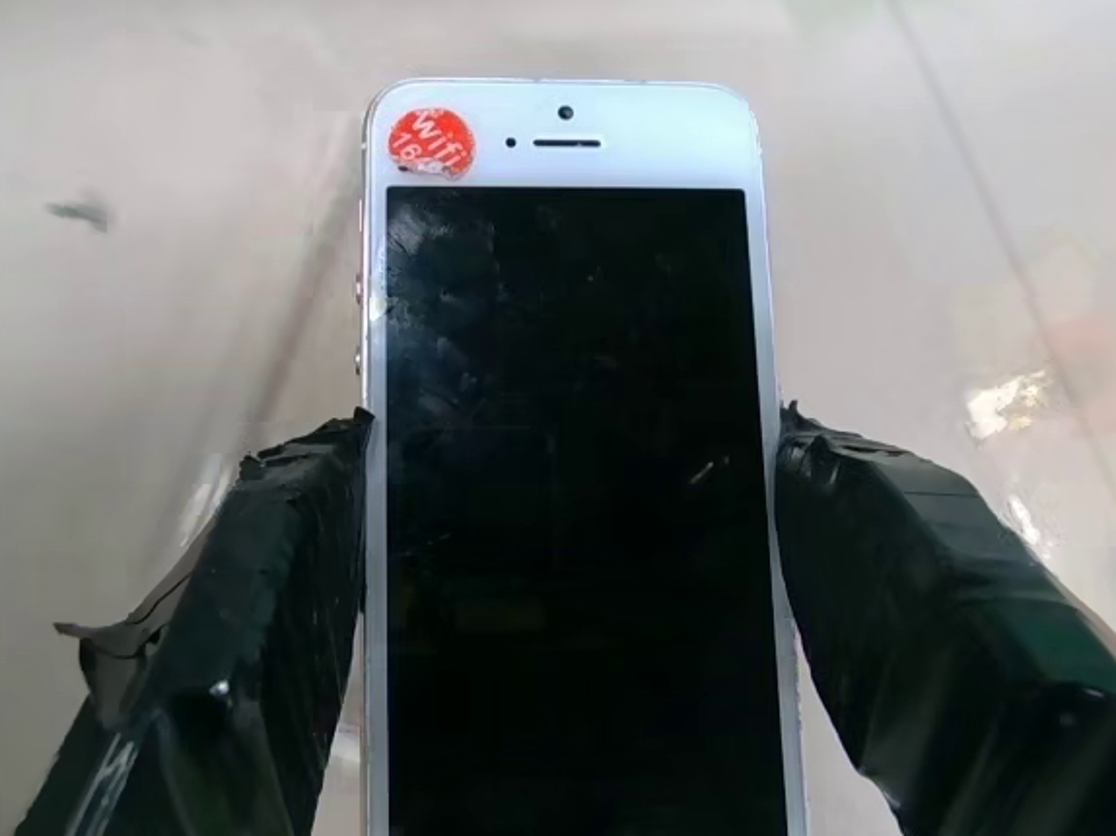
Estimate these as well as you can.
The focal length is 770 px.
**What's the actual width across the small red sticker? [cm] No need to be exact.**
1 centimeter

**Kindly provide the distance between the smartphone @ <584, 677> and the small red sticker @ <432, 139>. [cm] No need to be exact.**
7 centimeters

